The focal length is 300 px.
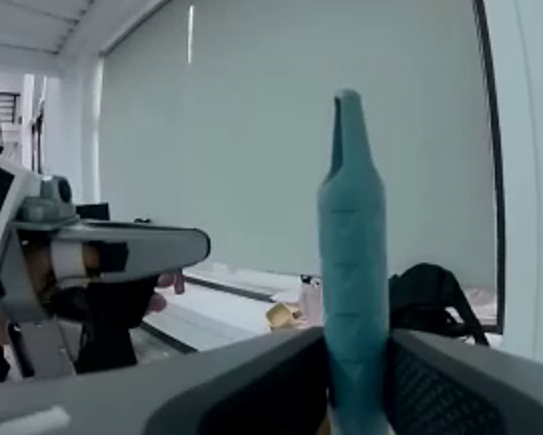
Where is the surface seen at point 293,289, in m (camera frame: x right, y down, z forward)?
(0.121, 0.427, 1.800)

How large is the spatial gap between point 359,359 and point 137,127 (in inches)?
108.98

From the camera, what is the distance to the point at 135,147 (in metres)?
2.539

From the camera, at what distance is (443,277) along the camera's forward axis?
90.4cm

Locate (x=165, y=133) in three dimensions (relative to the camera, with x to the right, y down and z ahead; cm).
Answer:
(-77.9, -58.5, 218.0)

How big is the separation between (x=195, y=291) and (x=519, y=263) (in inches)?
77.40

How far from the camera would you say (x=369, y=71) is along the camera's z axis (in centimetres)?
111.3

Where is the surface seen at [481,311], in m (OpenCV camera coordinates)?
(0.816, 0.406, 1.006)

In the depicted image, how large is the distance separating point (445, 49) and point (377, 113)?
37.1 centimetres

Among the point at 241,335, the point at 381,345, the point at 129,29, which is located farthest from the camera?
the point at 129,29

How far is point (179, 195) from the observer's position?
2.135 m

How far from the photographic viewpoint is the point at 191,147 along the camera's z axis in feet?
6.468

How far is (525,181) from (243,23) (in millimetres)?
1629

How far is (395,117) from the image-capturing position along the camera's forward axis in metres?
1.071

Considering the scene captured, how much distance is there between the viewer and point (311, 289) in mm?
1293

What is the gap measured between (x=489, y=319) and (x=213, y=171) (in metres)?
1.632

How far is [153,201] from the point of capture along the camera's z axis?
7.899 ft

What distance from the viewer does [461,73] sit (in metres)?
0.876

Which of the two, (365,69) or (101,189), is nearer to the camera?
(365,69)

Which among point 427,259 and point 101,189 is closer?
point 427,259

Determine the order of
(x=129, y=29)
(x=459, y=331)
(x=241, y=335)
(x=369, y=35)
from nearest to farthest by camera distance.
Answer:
(x=459, y=331)
(x=369, y=35)
(x=241, y=335)
(x=129, y=29)

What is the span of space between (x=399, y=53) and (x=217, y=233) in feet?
4.626

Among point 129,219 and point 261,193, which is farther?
point 129,219
